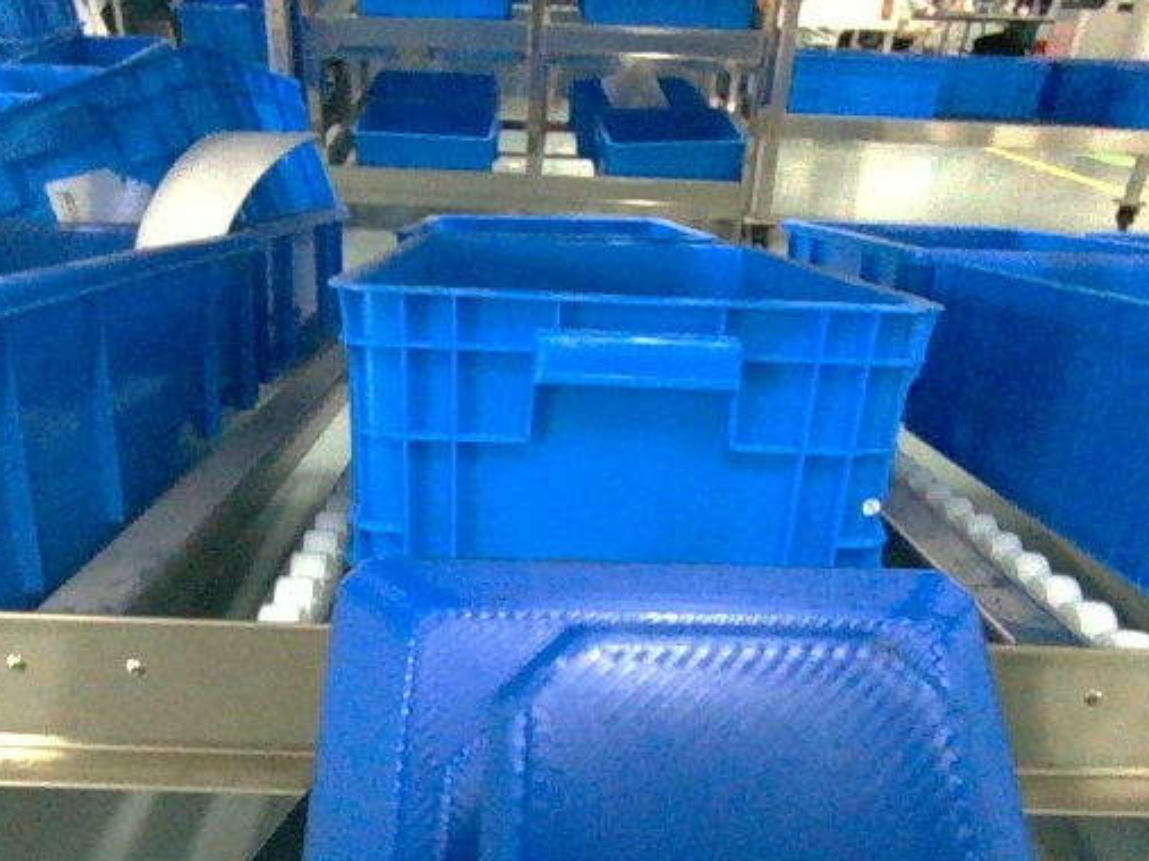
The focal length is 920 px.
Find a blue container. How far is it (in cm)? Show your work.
Position in the image: (619, 399)
Edge pixels: (352, 393), (903, 403)
Size in pixels = sqrt((903 - 352)^2 + (403 - 393)^2) = 551 px
Physical size: about 29.0 cm
Depth = focal length * physical size / size in pixels = 920 * 29.0 / 551 = 48.4 cm
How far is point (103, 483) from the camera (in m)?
0.543
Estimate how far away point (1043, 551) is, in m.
0.661
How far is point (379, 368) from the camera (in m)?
0.468
